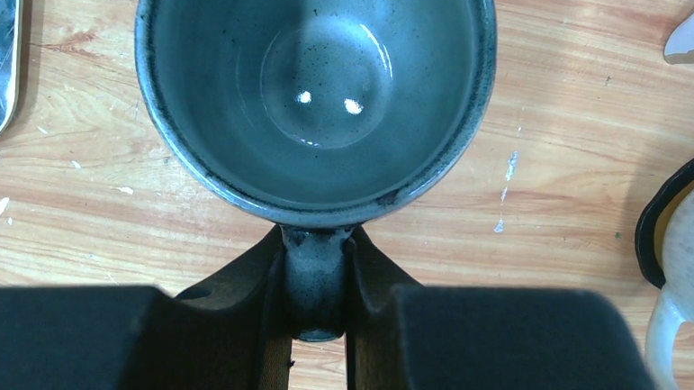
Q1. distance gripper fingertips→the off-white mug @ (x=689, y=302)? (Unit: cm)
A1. About 17.0cm straight-line.

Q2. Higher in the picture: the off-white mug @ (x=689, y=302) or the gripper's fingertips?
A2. The gripper's fingertips are higher in the picture.

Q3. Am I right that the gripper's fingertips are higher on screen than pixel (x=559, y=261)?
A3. Yes.

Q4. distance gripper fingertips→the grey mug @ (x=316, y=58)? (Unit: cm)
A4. About 6.1cm straight-line.

